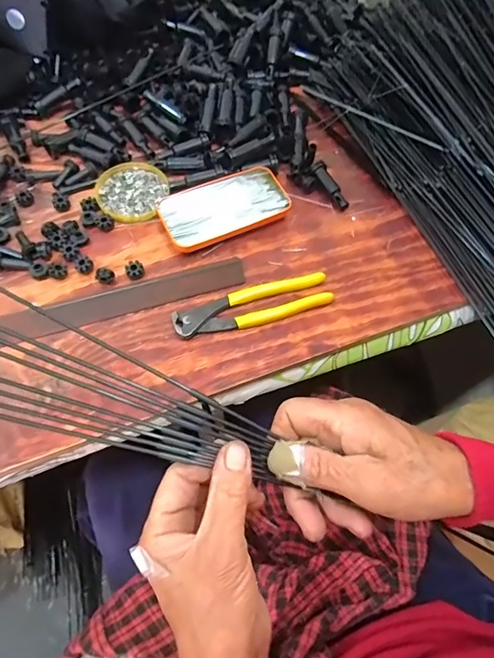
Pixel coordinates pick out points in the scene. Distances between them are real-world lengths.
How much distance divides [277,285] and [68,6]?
0.470 m

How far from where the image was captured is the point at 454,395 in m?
1.148

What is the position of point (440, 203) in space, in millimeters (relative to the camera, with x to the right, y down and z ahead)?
(228, -148, 520)

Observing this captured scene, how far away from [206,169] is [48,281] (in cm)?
22.3

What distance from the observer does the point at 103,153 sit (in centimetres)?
53.9

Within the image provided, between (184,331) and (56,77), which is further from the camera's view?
(56,77)

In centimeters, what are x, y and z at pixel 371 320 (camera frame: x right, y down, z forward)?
(13.1, -0.9, 46.4)

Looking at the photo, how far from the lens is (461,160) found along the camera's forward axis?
52.2 centimetres

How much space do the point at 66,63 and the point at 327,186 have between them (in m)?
0.413

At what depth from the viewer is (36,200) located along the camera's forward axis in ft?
1.719

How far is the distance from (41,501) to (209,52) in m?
0.999

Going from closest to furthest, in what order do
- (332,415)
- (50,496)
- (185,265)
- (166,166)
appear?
(332,415), (185,265), (166,166), (50,496)

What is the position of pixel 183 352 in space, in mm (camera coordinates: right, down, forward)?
(-63, 23, 438)

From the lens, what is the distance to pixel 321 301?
1.531 feet

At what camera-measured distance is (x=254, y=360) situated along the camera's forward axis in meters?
0.437

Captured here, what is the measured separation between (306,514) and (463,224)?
0.396 metres

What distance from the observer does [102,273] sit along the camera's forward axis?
0.458 metres

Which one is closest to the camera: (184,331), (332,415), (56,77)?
(332,415)

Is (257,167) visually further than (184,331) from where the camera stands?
Yes

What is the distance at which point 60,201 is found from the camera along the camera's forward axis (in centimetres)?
50.8

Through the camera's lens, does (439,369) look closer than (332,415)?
No

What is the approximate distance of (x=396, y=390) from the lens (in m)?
1.249

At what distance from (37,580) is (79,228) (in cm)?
87.5
